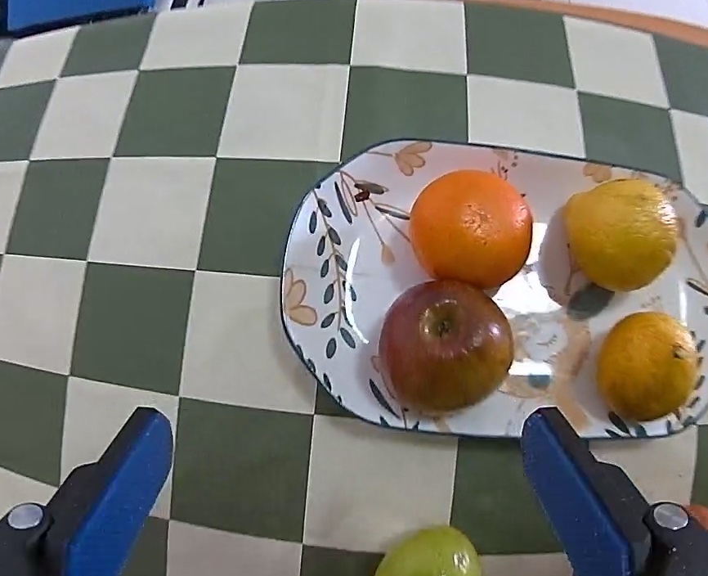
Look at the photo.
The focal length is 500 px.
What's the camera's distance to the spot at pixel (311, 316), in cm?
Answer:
25.5 cm
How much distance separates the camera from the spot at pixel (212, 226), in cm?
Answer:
29.0 cm
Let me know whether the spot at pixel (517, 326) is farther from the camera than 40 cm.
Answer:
no
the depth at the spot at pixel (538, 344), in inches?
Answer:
10.2 in
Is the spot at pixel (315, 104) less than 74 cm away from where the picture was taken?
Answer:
yes
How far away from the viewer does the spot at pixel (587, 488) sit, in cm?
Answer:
8.4 cm
